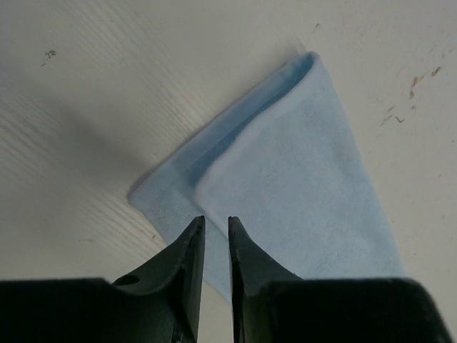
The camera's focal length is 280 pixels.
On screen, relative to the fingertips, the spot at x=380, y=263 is lower.
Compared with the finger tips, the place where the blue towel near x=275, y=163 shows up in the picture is higher.
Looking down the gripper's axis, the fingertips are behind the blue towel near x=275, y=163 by 3.2 in.
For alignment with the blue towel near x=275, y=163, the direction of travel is right.
